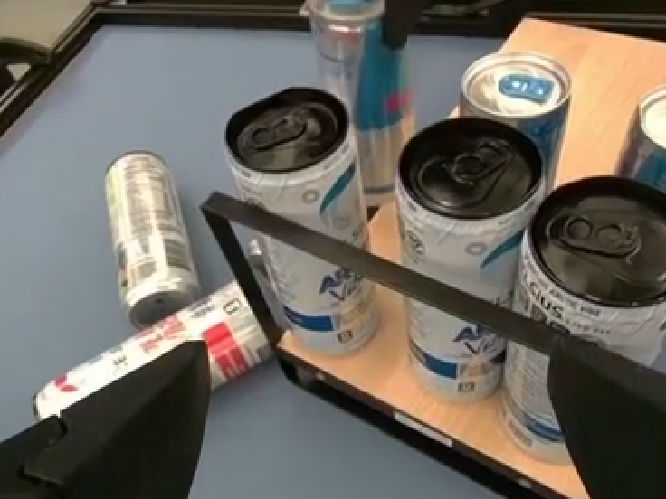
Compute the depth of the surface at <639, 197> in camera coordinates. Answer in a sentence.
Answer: Along the camera's viewing axis, the surface at <639, 197> is 20.6 cm out.
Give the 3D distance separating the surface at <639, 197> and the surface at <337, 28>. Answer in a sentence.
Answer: The Euclidean distance from the surface at <639, 197> to the surface at <337, 28> measures 16.3 cm.
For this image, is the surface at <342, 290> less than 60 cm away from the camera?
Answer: yes
